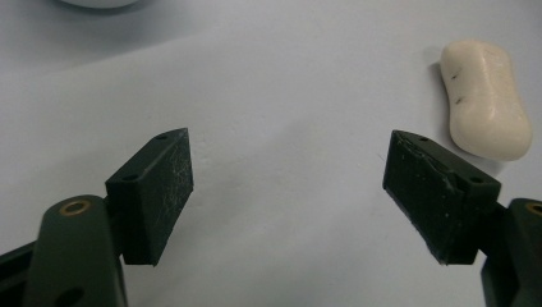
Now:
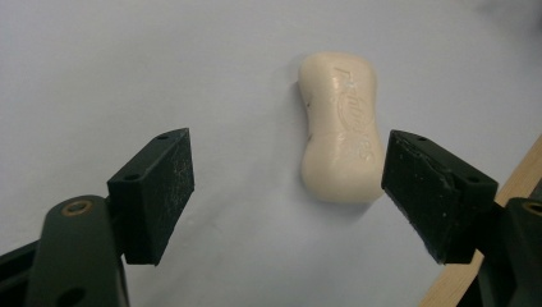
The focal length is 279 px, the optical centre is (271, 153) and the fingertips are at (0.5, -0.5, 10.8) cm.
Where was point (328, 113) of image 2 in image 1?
[481, 80]
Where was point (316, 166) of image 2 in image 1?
[474, 119]
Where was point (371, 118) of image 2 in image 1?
[515, 90]
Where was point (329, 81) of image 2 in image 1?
[479, 57]
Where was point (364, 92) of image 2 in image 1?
[508, 71]
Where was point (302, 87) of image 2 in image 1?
[445, 64]
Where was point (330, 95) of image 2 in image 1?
[481, 67]
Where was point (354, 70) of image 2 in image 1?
[499, 54]
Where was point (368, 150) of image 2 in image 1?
[518, 112]
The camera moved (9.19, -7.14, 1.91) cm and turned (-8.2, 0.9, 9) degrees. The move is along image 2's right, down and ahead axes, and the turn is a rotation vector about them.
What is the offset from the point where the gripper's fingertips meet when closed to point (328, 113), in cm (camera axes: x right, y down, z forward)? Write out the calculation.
In image 1: (481, 80)
Lens distortion: small
Without the rotation = (481, 80) rotated by (8.2, -0.9, -9) degrees = (468, 3)
Disparity in x = 468 - 328 = 140 px
Pixels from centre = 468 - 271 = 197 px
Depth = (focal length * move right - pixels from centre * move ahead) / disparity = (279 * 9.19 - 197 * 1.91) / 140 = (2564.01 - 376.27) / 140 = 2187.74 / 140 = 15.6 cm
Right of the camera = (x - centre x) * depth / focal length = (328 - 271) * 15.6 / 279 = 3.2 cm
Down from the camera = (y - centre y) * depth / focal length = (113 - 153) * 15.6 / 279 = -2.2 cm
Offset = (right, down, depth) - fingertips = (3.2, -2.2, 15.6) - (0.5, -0.5, 10.8) = (2.7, -1.7, 4.8) cm
If I closed now, would that point be between the fingertips? no
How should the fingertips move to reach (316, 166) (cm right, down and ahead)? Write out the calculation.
In image 1: (474, 119)
Lens distortion: small
Without the rotation = (474, 119) rotated by (8.2, -0.9, -9) degrees = (463, 46)
Disparity in x = 463 - 316 = 147 px
Pixels from centre = 463 - 271 = 192 px
Depth = (focal length * move right - pixels from centre * move ahead) / disparity = (279 * 9.19 - 192 * 1.91) / 147 = (2564.01 - 366.72) / 147 = 2197.29 / 147 = 14.9 cm
Right of the camera = (x - centre x) * depth / focal length = (316 - 271) * 14.9 / 279 = 2.4 cm
Down from the camera = (y - centre y) * depth / focal length = (166 - 153) * 14.9 / 279 = 0.7 cm
Offset = (right, down, depth) - fingertips = (2.4, 0.7, 14.9) - (0.5, -0.5, 10.8) = (1.9, 1.2, 4.1) cm
If I closed now, would that point be between the fingertips? no
